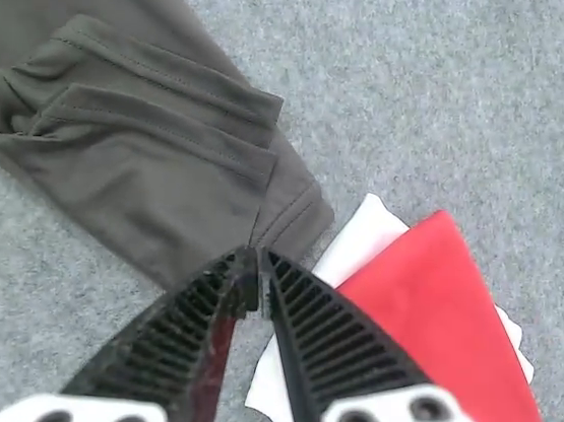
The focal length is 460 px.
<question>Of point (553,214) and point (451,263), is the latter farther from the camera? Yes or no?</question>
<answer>No</answer>
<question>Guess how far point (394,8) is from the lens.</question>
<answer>11.9 in</answer>
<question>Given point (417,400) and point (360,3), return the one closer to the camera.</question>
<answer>Point (417,400)</answer>
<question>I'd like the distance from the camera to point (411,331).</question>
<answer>11.1 in</answer>
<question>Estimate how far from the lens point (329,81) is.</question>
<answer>11.2 in</answer>
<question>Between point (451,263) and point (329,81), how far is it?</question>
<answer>5.5 in</answer>
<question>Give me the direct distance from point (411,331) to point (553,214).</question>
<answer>6.9 in</answer>
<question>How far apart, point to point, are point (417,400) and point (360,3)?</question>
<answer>10.7 in</answer>
